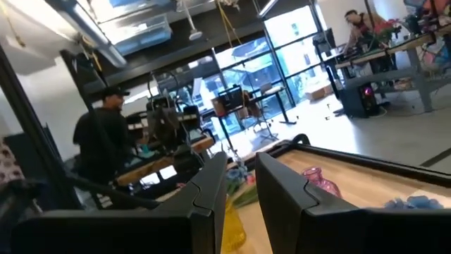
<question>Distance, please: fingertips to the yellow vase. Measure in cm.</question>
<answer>Straight-line range from the fingertips to the yellow vase: 37.8 cm.</answer>
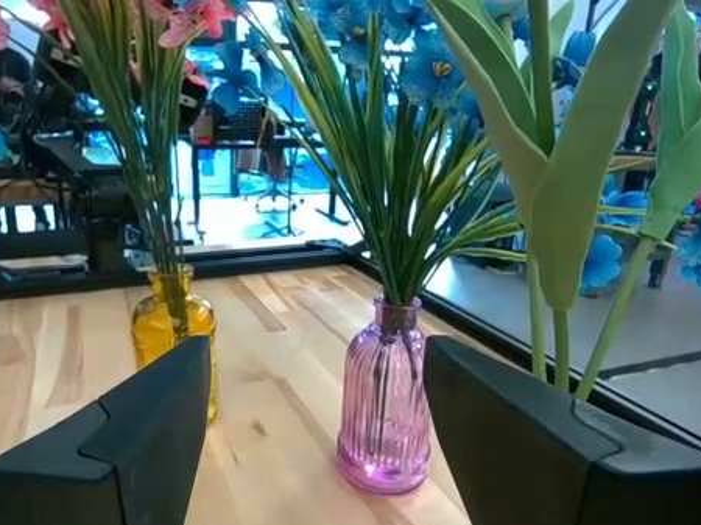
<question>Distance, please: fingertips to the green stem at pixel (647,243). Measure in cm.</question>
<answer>Straight-line range from the fingertips to the green stem at pixel (647,243): 16.1 cm.</answer>
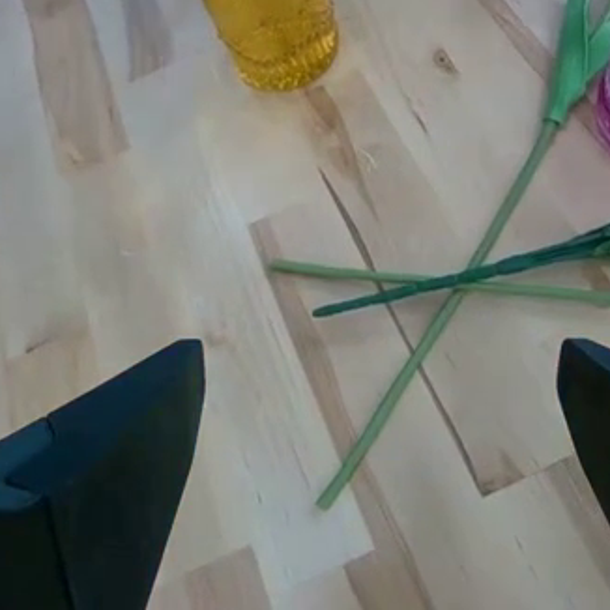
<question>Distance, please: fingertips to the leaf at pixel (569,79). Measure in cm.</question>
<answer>Straight-line range from the fingertips to the leaf at pixel (569,79): 22.9 cm.</answer>
